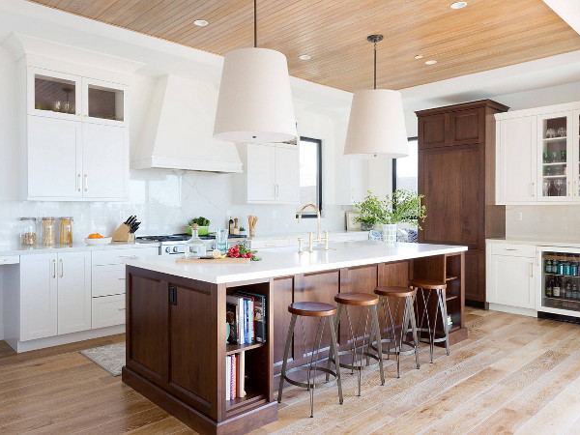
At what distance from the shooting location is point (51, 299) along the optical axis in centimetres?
408

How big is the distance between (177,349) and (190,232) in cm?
281

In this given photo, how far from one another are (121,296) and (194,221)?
1440 millimetres

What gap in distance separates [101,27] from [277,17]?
1.55m

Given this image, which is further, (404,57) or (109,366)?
(404,57)

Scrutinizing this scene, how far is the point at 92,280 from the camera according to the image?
4316 millimetres

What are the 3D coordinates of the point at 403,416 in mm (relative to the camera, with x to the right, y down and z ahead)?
(699, 1223, 2812)

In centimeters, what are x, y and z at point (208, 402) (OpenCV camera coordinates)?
(-47, 105, 259)

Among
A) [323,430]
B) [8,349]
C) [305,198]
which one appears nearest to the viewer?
[323,430]

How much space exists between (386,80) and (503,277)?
9.41 ft

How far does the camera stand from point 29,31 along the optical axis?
3.88m

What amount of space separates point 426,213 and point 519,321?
6.09ft

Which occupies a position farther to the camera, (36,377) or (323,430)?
(36,377)

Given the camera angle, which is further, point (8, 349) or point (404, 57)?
point (404, 57)

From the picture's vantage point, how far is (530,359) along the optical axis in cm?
387

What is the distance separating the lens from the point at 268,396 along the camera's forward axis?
275 cm

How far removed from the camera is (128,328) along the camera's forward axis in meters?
3.29

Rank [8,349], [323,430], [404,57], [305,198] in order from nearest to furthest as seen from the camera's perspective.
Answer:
1. [323,430]
2. [8,349]
3. [404,57]
4. [305,198]

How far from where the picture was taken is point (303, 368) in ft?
10.5

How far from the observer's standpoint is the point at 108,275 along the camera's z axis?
14.5 ft

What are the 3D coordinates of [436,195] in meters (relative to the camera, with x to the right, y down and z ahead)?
(1.99, -0.30, 6.21)

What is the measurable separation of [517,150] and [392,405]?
4.03 m

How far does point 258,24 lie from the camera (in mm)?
4040
